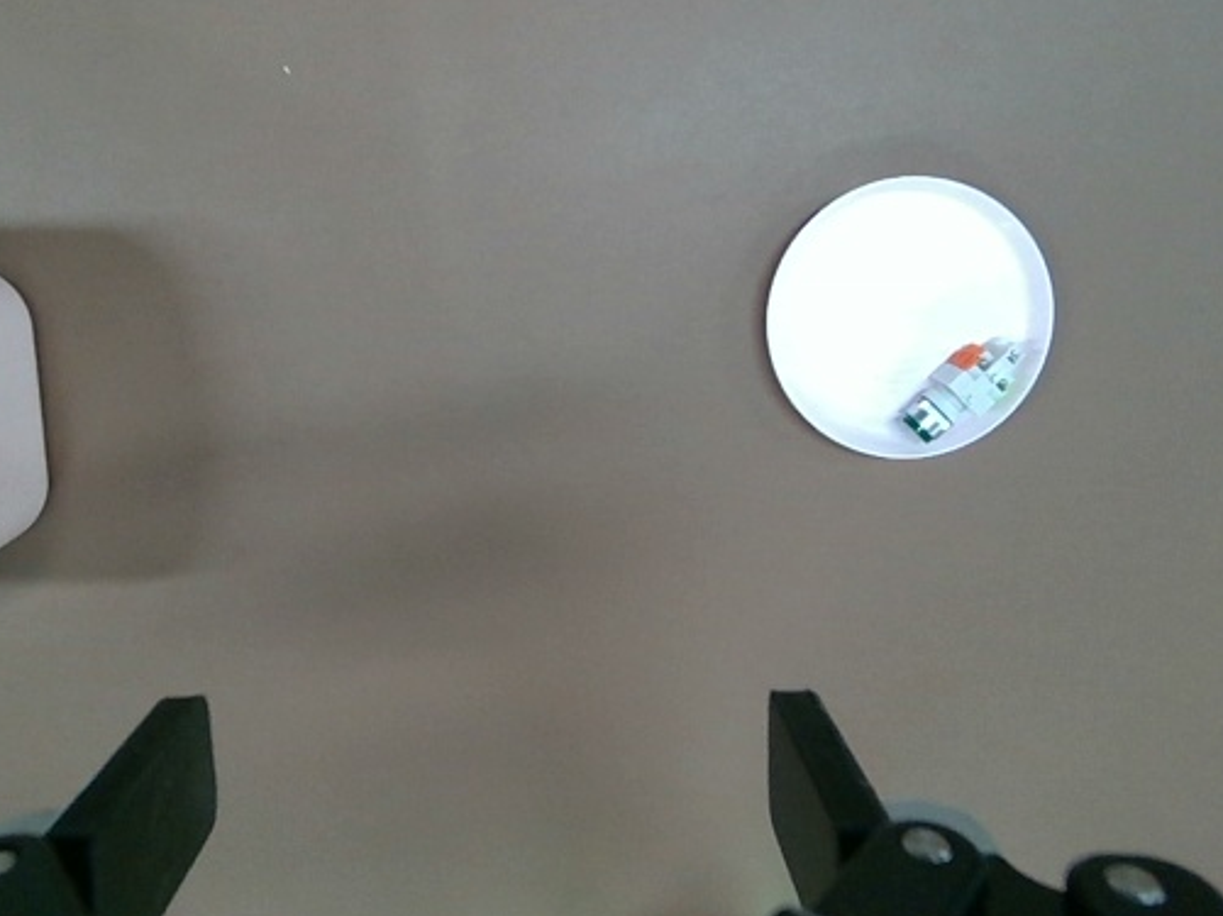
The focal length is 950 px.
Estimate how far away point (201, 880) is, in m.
0.718
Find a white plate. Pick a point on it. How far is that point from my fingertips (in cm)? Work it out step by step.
Where the fingertips would meet: pixel (490, 711), depth ~ 16.4 cm
White plate: pixel (914, 267), depth ~ 62.3 cm
Ahead = object depth - fingertip depth = 62.3 - 16.4 = 45.9 cm
Right of the fingertips ~ 25.0 cm
Down from the fingertips ~ -12.6 cm
Distance = sqrt(ahead**2 + right**2 + down**2) = sqrt(45.9**2 + 25.0**2 + (-12.6)**2) = 53.8 cm
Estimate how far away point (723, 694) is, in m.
0.675
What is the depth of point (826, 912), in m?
0.091
